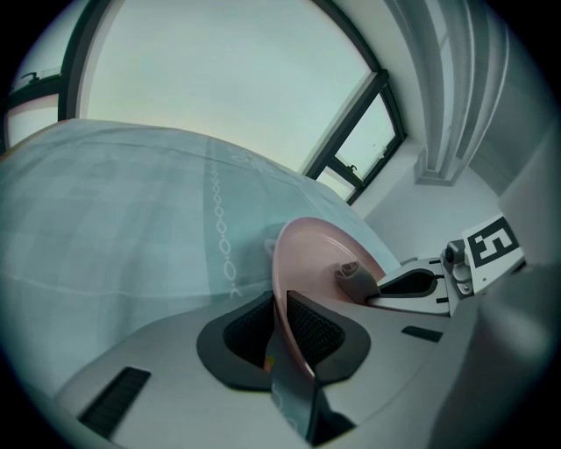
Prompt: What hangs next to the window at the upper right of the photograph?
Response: A pale grey curtain

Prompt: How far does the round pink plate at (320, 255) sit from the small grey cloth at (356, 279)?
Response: 5.8 cm

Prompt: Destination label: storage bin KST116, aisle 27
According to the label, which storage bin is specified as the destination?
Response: The specified storage bin is KST116.

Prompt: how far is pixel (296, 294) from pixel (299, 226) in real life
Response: 9.6 cm

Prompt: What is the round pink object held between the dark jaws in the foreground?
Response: The round pink object is a plate.

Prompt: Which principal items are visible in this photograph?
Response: Plate, tablecloth, windows, curtain, grippers

